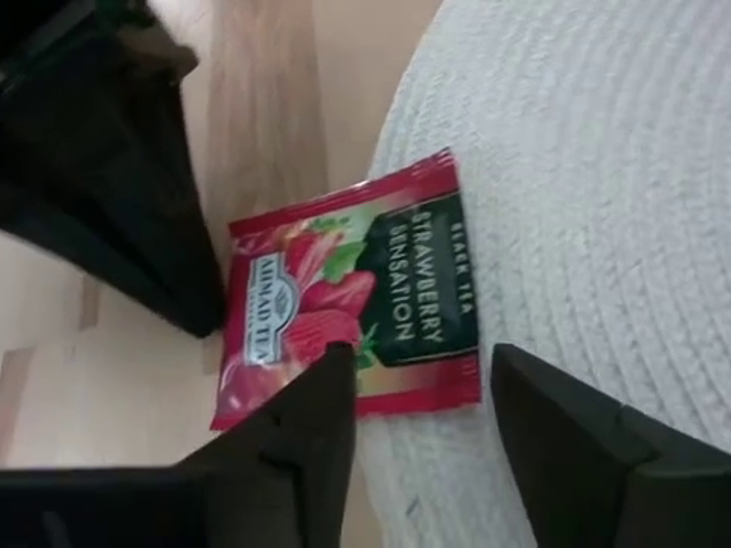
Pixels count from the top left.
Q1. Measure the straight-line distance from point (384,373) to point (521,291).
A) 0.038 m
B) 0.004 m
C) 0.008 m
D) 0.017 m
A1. A

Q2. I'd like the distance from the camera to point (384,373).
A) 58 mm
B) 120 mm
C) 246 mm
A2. B

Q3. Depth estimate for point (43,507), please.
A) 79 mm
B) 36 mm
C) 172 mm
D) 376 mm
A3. B

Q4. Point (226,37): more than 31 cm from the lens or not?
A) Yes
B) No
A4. B

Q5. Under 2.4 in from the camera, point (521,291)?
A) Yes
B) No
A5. B

